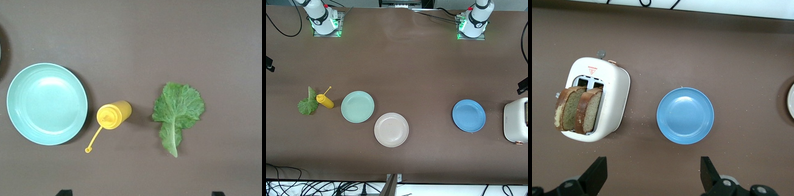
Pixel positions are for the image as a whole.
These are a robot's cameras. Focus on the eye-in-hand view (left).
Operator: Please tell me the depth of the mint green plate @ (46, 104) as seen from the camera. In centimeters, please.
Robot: The distance from the camera to the mint green plate @ (46, 104) is 58.0 cm.
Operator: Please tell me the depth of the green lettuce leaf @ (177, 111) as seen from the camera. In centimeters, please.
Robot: The distance from the camera to the green lettuce leaf @ (177, 111) is 55.6 cm.
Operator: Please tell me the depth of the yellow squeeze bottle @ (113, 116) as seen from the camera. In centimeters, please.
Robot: The distance from the camera to the yellow squeeze bottle @ (113, 116) is 43.1 cm.
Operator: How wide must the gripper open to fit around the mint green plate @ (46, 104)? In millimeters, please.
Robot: The breadth of the mint green plate @ (46, 104) is about 198 mm.
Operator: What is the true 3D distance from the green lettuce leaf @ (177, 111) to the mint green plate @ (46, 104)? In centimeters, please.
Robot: The vector from the green lettuce leaf @ (177, 111) to the mint green plate @ (46, 104) has a length of 32.1 cm.
